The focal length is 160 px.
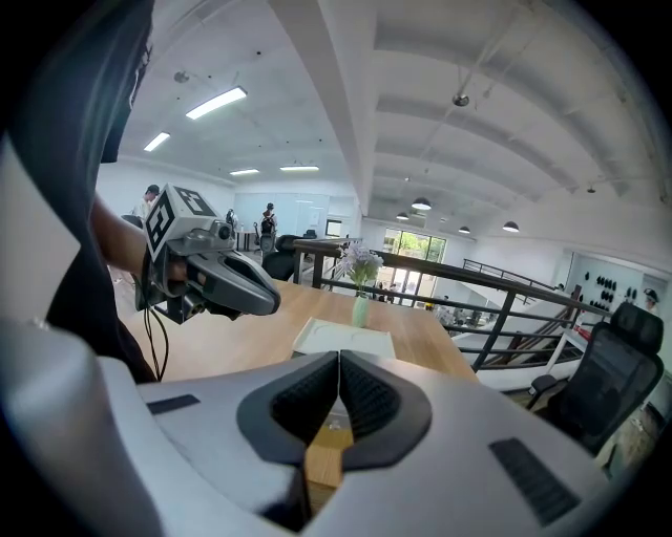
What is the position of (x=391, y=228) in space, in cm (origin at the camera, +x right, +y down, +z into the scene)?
(214.5, -166.8, 598.1)

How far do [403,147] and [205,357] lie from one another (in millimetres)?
4990

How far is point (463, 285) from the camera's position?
6.440m

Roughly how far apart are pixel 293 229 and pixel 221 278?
572.9 cm

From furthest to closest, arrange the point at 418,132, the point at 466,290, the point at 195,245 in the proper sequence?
the point at 466,290
the point at 418,132
the point at 195,245

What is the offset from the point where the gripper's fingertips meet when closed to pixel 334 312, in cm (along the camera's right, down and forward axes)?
(-0.4, 13.4, 58.9)

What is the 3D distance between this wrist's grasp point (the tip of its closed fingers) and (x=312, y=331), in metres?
0.338

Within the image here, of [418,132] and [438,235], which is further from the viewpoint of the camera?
[438,235]

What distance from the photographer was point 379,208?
5890mm

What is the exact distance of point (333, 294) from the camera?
35.22 inches

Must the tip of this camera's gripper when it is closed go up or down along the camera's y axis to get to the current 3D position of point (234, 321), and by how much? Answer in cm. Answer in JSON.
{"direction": "down", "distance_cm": 13.2}

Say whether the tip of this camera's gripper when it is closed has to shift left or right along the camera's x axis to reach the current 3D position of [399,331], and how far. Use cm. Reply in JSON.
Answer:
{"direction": "right", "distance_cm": 26.1}

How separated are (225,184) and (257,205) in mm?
1710

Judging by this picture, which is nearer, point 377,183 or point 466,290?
point 377,183

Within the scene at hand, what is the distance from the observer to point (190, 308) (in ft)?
0.495

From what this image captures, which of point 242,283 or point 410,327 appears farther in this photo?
point 410,327

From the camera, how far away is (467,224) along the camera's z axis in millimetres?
5523

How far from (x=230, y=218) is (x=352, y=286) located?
220.73 inches

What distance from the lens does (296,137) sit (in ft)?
11.841

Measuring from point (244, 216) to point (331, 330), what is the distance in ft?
21.791

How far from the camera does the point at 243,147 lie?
3.926 metres

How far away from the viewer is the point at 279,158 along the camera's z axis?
478.9 cm

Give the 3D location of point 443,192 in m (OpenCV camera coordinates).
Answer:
(4.087, -2.986, 5.058)

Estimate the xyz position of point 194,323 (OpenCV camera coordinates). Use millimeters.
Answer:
(-492, 185, 426)

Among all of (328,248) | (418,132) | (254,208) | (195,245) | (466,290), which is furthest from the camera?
(466,290)

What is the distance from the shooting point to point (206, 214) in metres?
0.159

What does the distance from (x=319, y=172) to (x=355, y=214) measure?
196.6cm
